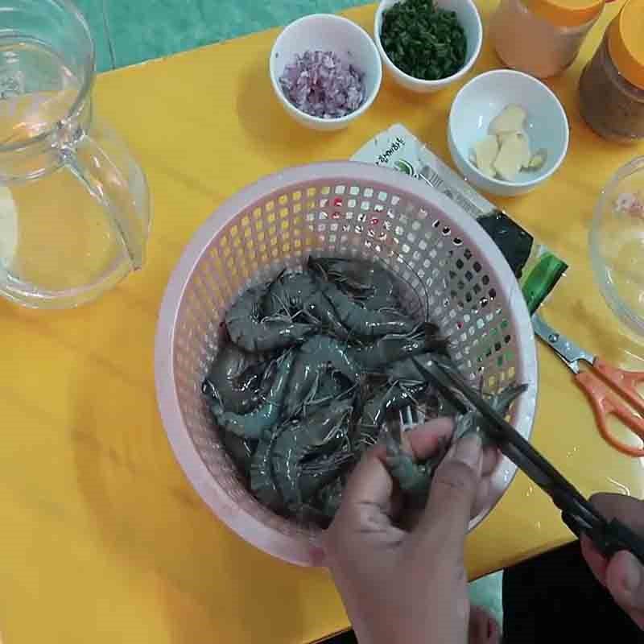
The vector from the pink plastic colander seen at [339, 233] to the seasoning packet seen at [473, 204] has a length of 106 mm.
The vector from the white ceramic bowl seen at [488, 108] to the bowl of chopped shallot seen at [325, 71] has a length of 131 mm.
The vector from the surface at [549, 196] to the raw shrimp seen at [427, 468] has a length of 282 mm.
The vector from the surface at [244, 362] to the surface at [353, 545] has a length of 211 mm.
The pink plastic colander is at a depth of 941 mm.
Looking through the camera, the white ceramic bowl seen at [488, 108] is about 1007 mm away.
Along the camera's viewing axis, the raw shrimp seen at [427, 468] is 806 mm out.
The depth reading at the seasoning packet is 966 mm.
